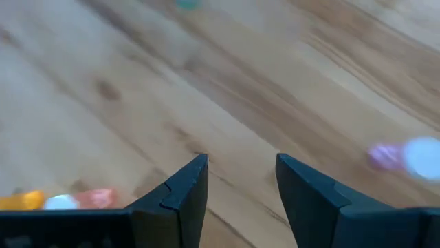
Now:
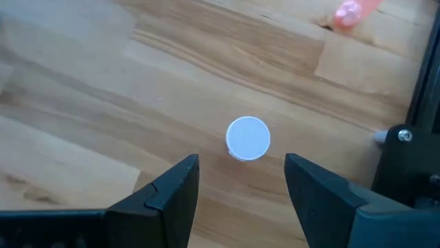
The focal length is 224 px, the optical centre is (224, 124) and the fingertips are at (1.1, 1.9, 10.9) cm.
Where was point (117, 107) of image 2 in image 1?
[277, 97]
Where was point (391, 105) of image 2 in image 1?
out of view
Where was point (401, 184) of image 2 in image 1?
out of view
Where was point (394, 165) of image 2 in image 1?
out of view
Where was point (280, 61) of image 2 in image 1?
out of view
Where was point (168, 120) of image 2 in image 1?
[319, 120]
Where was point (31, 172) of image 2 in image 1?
[194, 130]
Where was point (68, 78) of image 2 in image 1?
[241, 62]
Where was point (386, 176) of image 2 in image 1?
out of view
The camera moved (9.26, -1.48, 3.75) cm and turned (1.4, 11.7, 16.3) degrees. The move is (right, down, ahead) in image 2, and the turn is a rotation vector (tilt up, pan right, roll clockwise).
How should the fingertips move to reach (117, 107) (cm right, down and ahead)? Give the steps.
In image 1: (277, 97)
Lens distortion: small
Corrected for the turn = (277, 97) rotated by (-1.4, -11.7, -16.3) degrees = (222, 96)
Shift in x = 222 − 117 = 105 px
Pixels from centre = 222 − 224 = -2 px
Depth = (focal length × move right − pixels from centre × move ahead) ÷ shift = (224 × 9.26 − (-2) × 3.75) ÷ 105 = (2074.24 − (-7.5)) ÷ 105 = 2081.74 ÷ 105 = 19.8 cm
Right of the camera = (x − centre x) × depth ÷ focal length = (117 − 224) × 19.8 ÷ 224 = -9.5 cm
Down from the camera = (y − centre y) × depth ÷ focal length = (107 − 124) × 19.8 ÷ 224 = -1.5 cm
From the fingertips = (right, down, depth) − fingertips = (-9.5, -1.5, 19.8) − (1.1, 1.9, 10.9) = (-10.6, -3.4, 8.9) cm
Between the fingers? no
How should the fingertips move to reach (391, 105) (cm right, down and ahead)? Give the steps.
In image 1: out of view, so can't triangulate
Estimated depth ≈ 19.9 cm
Right of the camera ≈ 15.1 cm
Down from the camera ≈ -1.7 cm
From the fingertips = (right, down, depth) − fingertips = (15.1, -1.7, 19.9) − (1.1, 1.9, 10.9) = (14.0, -3.6, 9.0) cm
Between the fingers? no
